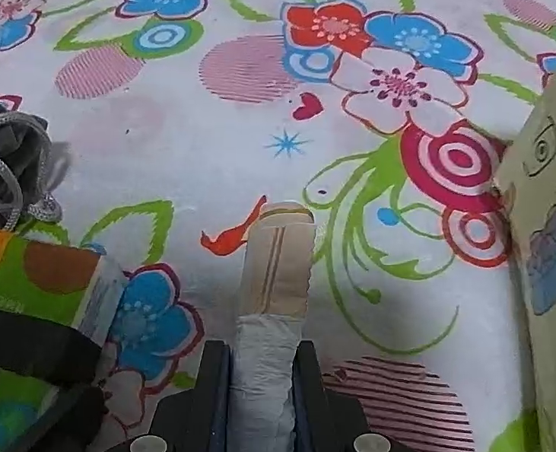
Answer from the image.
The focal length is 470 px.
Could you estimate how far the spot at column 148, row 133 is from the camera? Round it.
21 centimeters.
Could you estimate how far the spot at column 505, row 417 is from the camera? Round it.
13 centimeters.
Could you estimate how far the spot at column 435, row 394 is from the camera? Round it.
13 centimeters.
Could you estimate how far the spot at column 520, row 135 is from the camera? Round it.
15 centimeters.
